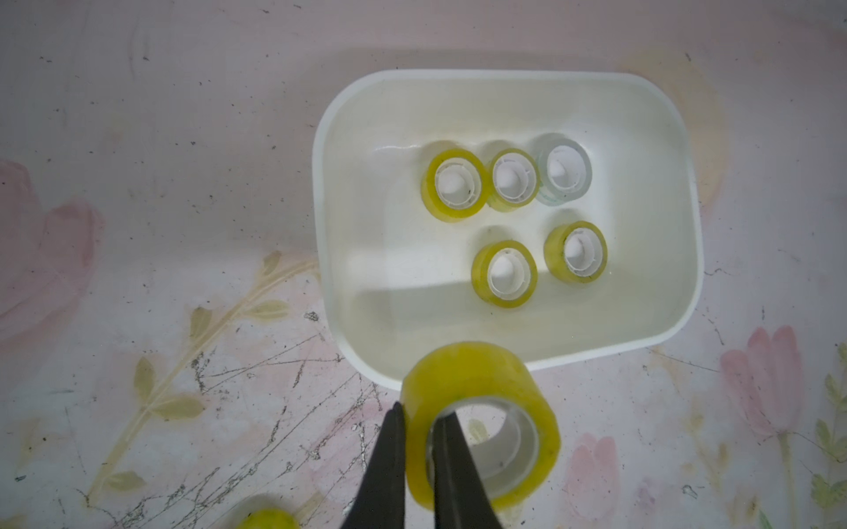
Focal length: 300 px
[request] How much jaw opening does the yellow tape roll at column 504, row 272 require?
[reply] My estimate is 5.0 centimetres.
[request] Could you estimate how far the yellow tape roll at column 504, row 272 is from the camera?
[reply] Looks like 23.9 centimetres.
